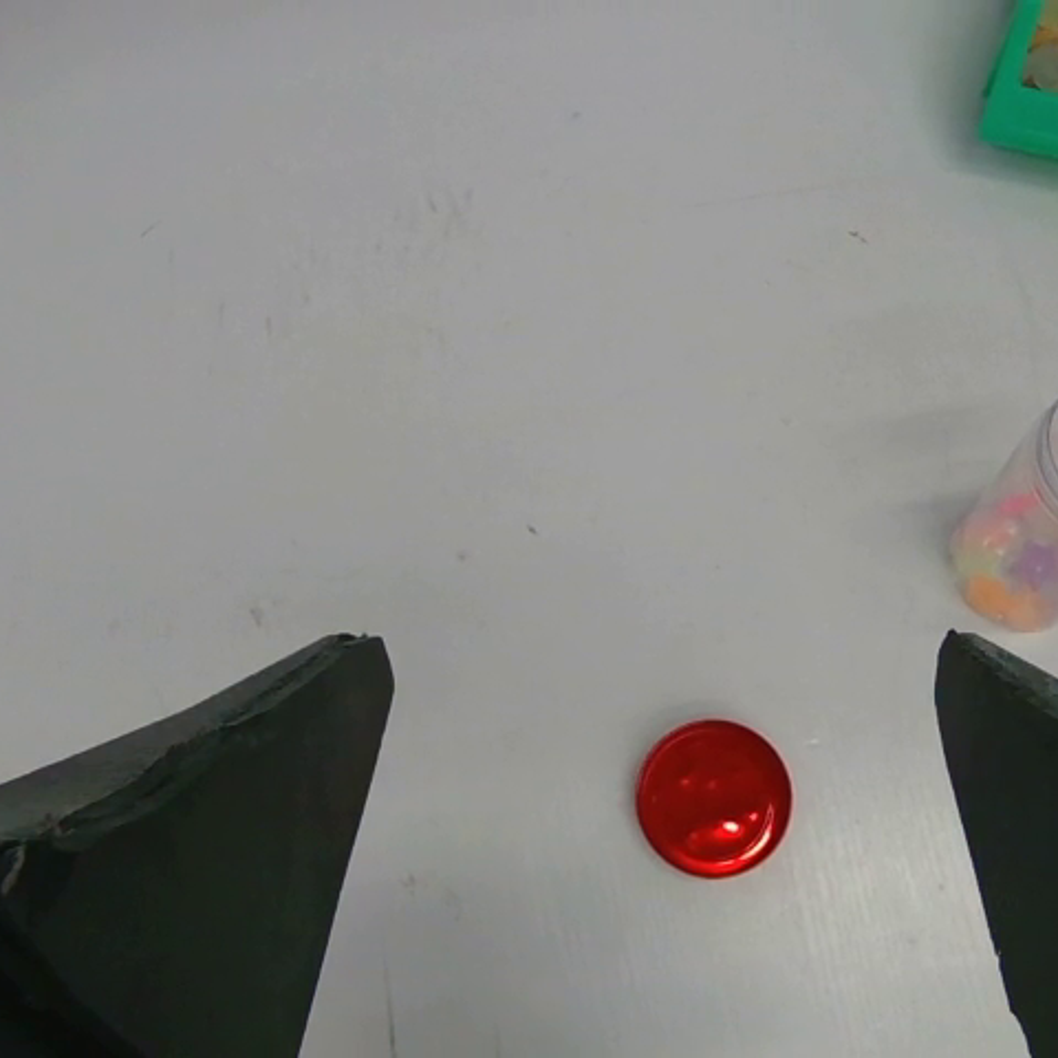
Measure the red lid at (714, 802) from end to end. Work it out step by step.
Physical size ~ 6.4 cm
Opposite edges: (714, 719), (714, 878)
Apparent size = 878 - 719 = 159 px
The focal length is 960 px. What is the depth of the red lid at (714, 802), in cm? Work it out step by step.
Depth = focal length * physical size / apparent size = 960 * 6.4 / 159 = 38.6 cm
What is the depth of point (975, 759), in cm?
13.0
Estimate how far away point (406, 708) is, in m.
0.42
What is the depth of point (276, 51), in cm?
57.0
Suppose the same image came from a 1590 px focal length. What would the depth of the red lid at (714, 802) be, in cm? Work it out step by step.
Depth = focal length * physical size / apparent size = 1590 * 6.4 / 159 = 64.0 cm
